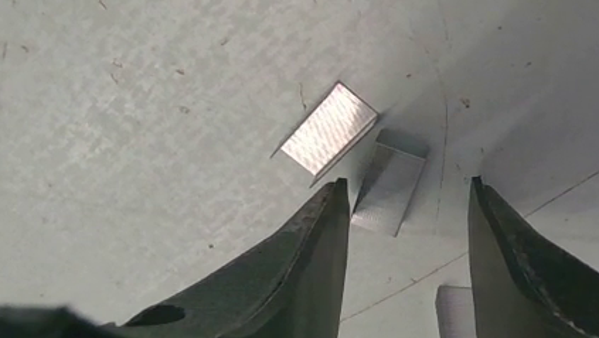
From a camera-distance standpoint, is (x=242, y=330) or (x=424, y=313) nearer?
(x=242, y=330)

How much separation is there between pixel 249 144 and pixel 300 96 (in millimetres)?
22

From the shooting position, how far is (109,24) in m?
0.154

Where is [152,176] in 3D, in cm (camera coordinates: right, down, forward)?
(-3.9, 0.2, 17.9)

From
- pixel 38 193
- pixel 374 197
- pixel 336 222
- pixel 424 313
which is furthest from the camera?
pixel 38 193

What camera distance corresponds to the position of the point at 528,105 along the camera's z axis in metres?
0.129

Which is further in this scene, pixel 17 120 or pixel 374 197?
pixel 17 120

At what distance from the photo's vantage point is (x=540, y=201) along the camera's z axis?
0.142 metres

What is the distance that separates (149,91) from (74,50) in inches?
0.81

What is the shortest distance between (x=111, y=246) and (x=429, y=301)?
9.9 centimetres

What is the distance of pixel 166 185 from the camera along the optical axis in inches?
7.06

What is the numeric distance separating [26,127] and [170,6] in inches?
2.54

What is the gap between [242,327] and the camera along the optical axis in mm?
68

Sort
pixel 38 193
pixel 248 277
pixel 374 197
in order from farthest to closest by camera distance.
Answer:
1. pixel 38 193
2. pixel 374 197
3. pixel 248 277

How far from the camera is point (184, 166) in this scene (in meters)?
0.173

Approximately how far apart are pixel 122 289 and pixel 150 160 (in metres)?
0.057

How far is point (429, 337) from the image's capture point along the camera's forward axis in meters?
0.181

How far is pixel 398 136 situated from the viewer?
145 millimetres

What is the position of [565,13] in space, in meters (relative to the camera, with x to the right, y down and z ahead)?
(0.053, -0.031, 0.114)

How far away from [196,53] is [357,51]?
0.040 m

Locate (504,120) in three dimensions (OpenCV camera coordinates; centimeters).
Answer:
(4.6, -1.1, 13.3)

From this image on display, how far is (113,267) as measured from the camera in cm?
20.8

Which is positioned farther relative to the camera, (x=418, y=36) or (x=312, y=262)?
(x=418, y=36)
